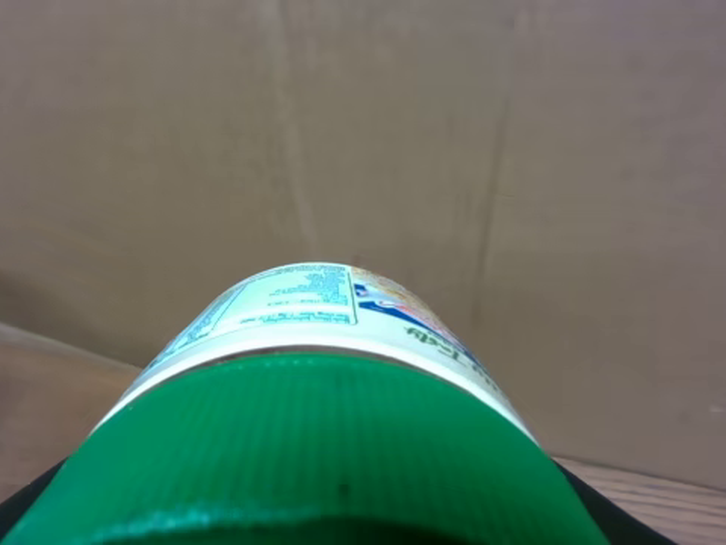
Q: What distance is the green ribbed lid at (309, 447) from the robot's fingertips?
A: Around 1.6 in, I'd say.
